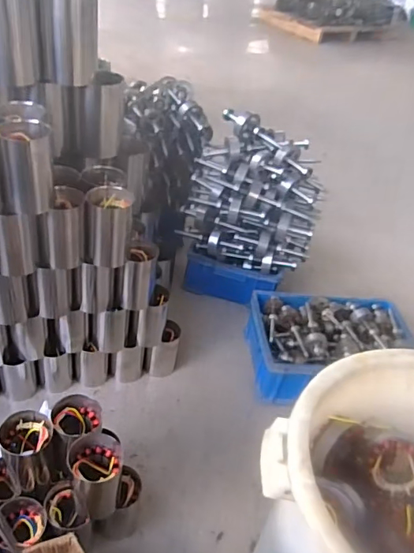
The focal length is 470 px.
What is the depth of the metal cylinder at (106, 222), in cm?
96.1
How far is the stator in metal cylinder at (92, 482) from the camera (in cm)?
84.8
